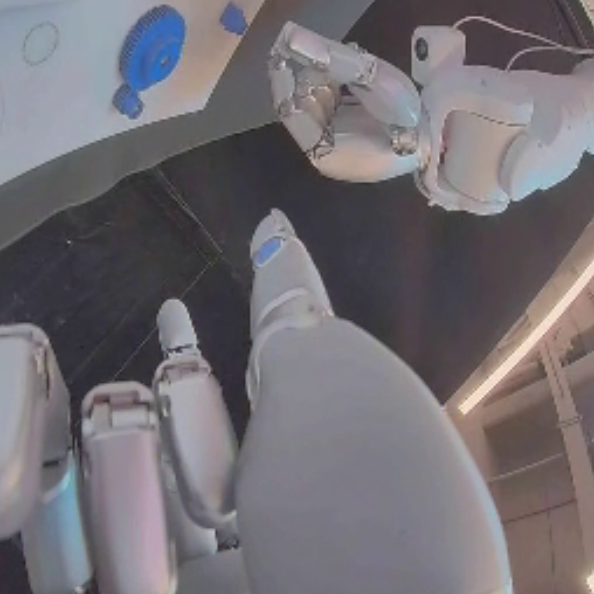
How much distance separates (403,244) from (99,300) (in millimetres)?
965

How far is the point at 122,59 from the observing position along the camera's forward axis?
199 millimetres

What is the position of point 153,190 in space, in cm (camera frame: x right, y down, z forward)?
(-40.0, -25.3, 82.9)

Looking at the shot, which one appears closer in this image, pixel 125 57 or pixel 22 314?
pixel 125 57

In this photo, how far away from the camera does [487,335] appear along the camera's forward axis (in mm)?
1199

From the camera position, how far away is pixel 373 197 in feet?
3.44

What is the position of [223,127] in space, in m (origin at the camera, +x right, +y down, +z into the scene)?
(-0.121, -0.236, 0.512)

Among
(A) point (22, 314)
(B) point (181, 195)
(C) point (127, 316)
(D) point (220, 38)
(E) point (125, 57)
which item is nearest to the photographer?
(E) point (125, 57)

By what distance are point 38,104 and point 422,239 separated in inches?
44.07

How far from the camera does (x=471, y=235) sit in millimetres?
1083

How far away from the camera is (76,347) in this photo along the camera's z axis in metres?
0.61

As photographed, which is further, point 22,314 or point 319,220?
point 319,220

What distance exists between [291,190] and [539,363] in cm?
260.1

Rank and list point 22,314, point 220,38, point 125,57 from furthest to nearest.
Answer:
point 22,314 → point 220,38 → point 125,57

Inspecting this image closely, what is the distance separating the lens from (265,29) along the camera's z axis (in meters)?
0.36

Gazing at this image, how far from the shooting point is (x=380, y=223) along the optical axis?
107.5 centimetres

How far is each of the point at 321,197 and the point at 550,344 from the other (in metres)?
2.49

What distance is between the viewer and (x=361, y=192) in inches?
40.81

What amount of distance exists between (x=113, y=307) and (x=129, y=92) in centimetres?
58.7

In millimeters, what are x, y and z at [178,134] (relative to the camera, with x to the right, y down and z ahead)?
(-153, -179, 390)

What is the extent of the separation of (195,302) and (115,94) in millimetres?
667

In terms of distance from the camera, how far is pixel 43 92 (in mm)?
154

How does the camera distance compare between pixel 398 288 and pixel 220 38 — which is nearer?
pixel 220 38
